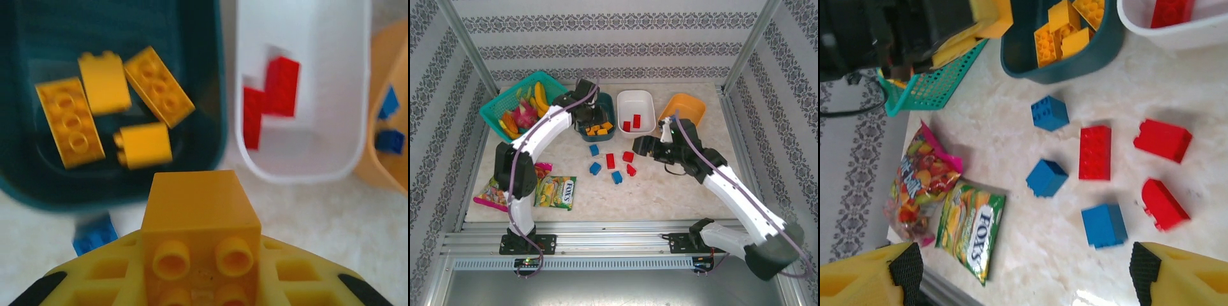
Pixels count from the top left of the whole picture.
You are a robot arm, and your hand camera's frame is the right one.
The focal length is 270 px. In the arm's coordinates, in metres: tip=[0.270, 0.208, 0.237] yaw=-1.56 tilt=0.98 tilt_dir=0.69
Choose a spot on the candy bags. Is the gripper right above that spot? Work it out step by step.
Candy bags: pixel (970, 230)
Spot straight below the gripper: (1190, 234)
Gap right in the picture: about -0.300 m
Gap up in the picture: about 0.002 m
Picture right, in the arm's axes = (cos(yaw), sin(yaw)) = (cos(-1.56), sin(-1.56)) = (0.011, -1.000)
Picture up, in the arm's axes = (-sin(yaw), cos(yaw)) = (1.000, 0.011)
Move = gap right * picture right + gap up * picture up = -0.300 * (0.011, -1.000) + 0.002 * (1.000, 0.011) = (-0.001, 0.300) m
Target = tip + move = (0.270, 0.208) + (-0.001, 0.300) = (0.269, 0.508) m
Distance to move = sqrt((-0.001)^2 + 0.300^2) = 0.300 m
Lined up (within 0.02 m)? 0.300 >= 0.02, so no
